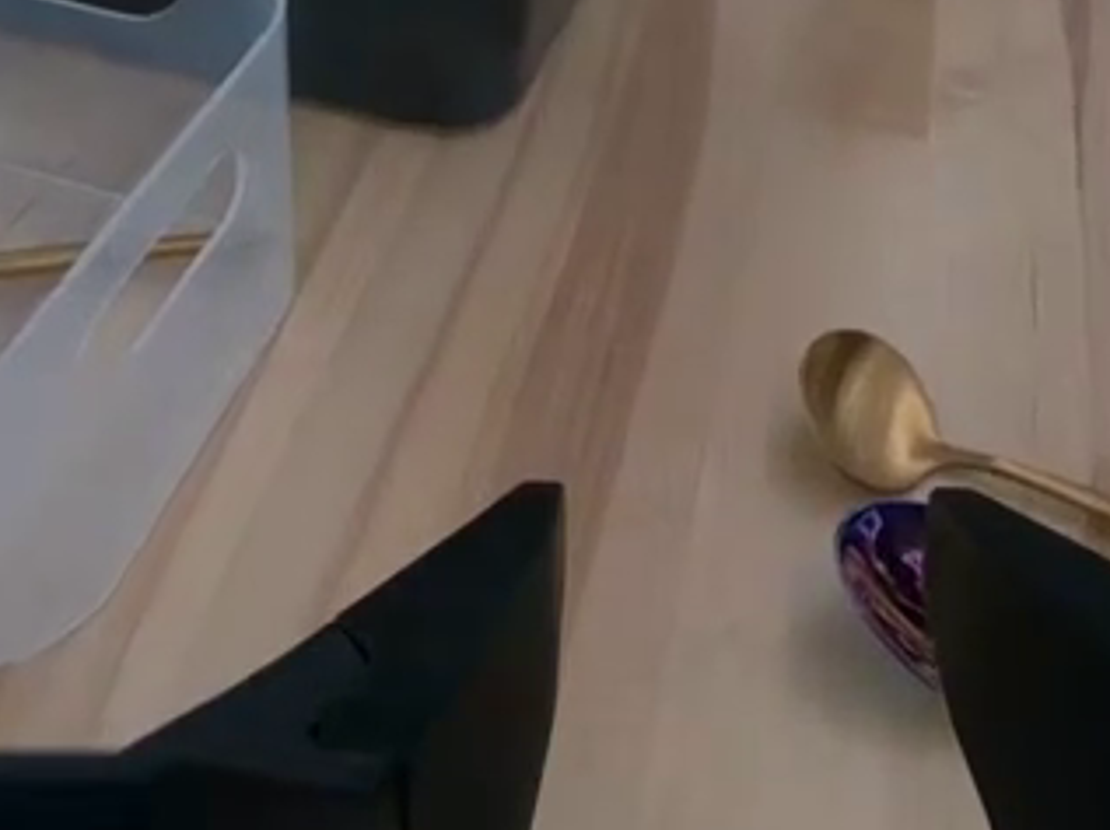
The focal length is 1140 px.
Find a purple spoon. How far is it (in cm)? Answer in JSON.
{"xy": [884, 586], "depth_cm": 21.8}
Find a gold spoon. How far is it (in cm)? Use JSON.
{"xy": [870, 415], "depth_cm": 25.5}
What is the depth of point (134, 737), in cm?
21.2
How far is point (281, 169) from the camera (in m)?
0.244
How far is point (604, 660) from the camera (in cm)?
23.1
